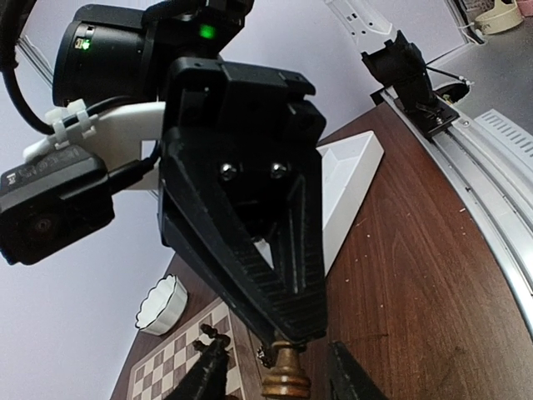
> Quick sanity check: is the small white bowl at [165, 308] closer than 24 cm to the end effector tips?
No.
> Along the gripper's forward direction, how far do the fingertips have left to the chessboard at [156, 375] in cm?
15.6 cm.
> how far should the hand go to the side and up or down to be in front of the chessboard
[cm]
18.8 cm to the left, 30.1 cm down.
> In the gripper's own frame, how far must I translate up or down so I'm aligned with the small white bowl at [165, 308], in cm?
27.6 cm down.
